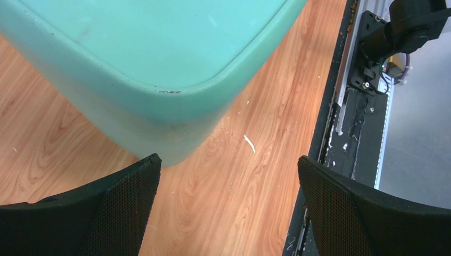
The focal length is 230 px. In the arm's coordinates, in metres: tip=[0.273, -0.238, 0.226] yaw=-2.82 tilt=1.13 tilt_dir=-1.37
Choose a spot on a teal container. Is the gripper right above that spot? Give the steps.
Teal container: at (151, 62)
Where the gripper would land: (194, 174)
Offset right in the image ≈ -0.048 m
Offset up in the image ≈ 0.037 m
Image right, in the arm's axes = (cos(yaw), sin(yaw)) = (cos(-2.82), sin(-2.82)) = (-0.949, -0.316)
Image up, in the arm's axes = (-sin(yaw), cos(yaw)) = (0.316, -0.949)
Move = offset right × image right + offset up × image up = -0.048 × (-0.949, -0.316) + 0.037 × (0.316, -0.949) = (0.057, -0.020) m
Goal = tip + move = (0.273, -0.238) + (0.057, -0.020) = (0.330, -0.258) m
Distance to move = √(0.057² + (-0.020)²) = 0.060 m
Lined up (within 0.02 m)? 0.060 ≥ 0.02, so no
